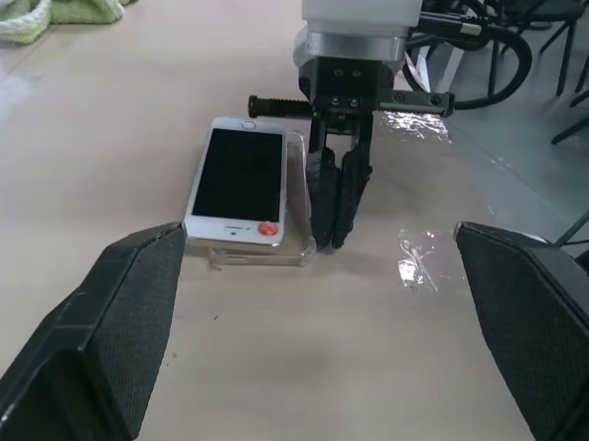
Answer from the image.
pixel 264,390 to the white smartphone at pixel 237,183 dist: 12.1cm
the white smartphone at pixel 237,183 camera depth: 23.7cm
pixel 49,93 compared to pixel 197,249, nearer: pixel 197,249
